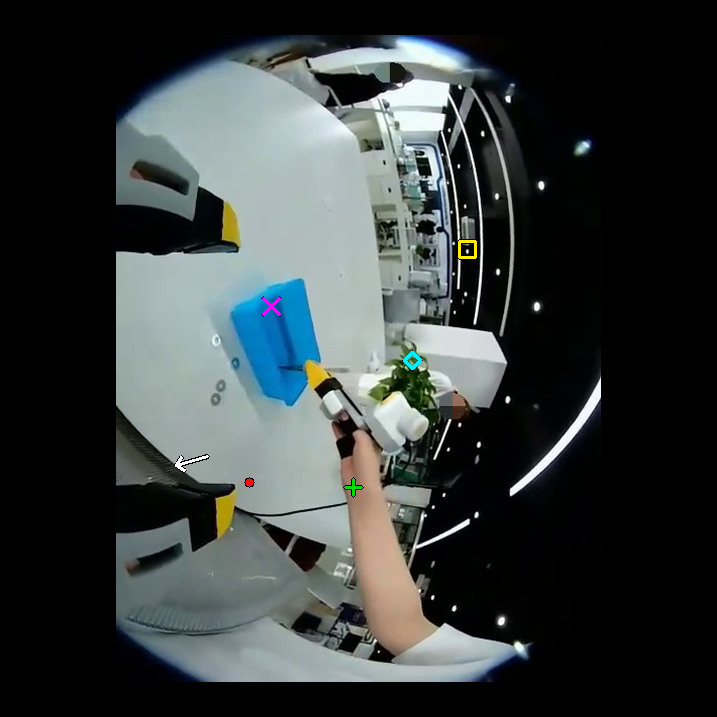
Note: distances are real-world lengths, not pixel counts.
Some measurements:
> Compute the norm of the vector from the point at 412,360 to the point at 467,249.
502.7cm
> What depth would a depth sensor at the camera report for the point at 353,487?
26.5cm
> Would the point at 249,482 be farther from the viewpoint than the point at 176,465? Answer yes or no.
yes
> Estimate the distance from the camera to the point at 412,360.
80.3cm
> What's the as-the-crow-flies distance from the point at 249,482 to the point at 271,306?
29.9cm
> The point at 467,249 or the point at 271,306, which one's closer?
the point at 271,306
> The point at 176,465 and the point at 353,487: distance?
23.6cm
